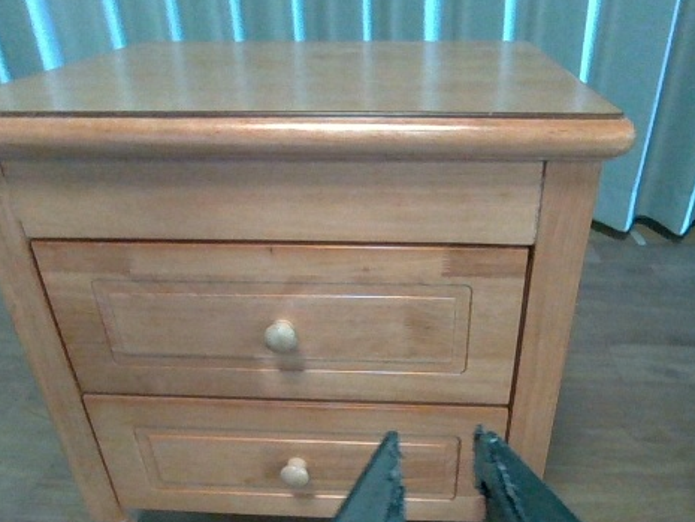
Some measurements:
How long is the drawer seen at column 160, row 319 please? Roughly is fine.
roughly 368 mm
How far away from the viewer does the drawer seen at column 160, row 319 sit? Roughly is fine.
roughly 473 mm
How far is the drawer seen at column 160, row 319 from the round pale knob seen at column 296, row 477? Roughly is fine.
roughly 186 mm
